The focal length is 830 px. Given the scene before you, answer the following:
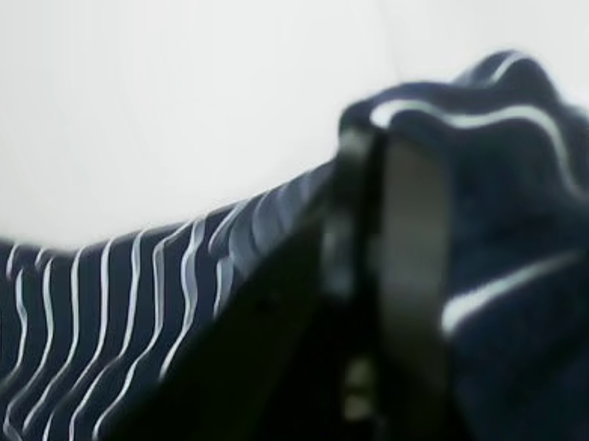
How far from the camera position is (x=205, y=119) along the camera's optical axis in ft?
1.536

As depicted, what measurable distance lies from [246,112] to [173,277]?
0.094 metres

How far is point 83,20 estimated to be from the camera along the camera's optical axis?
0.564m

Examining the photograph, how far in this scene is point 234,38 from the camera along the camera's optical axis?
1.519 ft

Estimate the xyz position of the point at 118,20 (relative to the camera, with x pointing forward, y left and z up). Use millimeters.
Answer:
(538, 103, 122)

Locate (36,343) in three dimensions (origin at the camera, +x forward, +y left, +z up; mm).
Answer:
(527, 149, -75)

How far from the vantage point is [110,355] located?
47.2cm

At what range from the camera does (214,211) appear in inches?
17.60

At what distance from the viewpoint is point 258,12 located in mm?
453

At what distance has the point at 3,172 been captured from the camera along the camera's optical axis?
1.967 ft

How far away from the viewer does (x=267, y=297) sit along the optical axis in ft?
0.304

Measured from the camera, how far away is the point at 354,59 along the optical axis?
1.318ft

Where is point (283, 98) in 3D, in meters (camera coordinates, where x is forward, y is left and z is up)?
(0.430, 0.003, 0.062)
